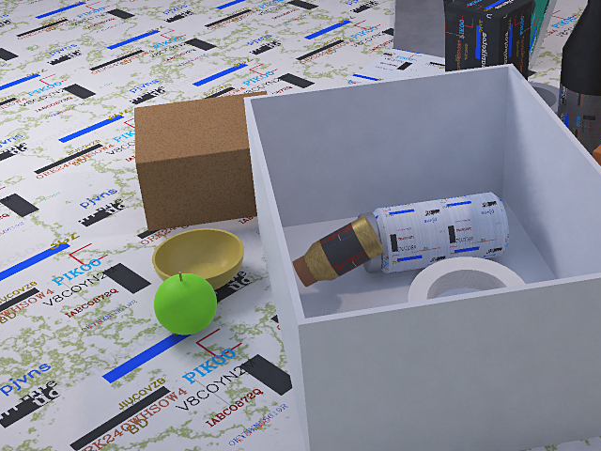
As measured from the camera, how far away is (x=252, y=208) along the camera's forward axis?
1.147m

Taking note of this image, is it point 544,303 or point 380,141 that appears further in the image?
point 380,141

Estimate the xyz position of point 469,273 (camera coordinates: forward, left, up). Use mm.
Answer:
(880, -155, -44)

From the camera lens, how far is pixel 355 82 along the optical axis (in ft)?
4.219

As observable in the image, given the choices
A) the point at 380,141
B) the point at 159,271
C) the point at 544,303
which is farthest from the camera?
the point at 380,141

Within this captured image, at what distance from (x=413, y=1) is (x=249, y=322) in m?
0.907

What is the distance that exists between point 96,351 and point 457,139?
462 millimetres

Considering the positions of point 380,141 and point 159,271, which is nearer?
point 159,271

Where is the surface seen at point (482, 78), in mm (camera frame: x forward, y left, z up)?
(1059, -201, 163)

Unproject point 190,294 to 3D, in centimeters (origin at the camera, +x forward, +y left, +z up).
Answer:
(94.2, 10.7, -6.7)

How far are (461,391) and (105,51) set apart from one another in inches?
42.17

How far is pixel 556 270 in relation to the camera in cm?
99.6

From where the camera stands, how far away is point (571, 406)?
0.789 m

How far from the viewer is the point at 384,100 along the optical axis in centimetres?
105.6

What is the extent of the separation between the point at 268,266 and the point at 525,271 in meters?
0.274

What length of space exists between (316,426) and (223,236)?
0.358 m

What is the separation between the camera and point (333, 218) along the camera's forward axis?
3.698ft

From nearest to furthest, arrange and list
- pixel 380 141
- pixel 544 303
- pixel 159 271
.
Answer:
pixel 544 303
pixel 159 271
pixel 380 141

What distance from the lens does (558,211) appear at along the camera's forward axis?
3.169 ft

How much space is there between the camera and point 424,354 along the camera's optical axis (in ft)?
2.410

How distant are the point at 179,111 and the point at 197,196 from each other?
13.3 centimetres

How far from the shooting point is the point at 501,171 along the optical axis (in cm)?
112.7
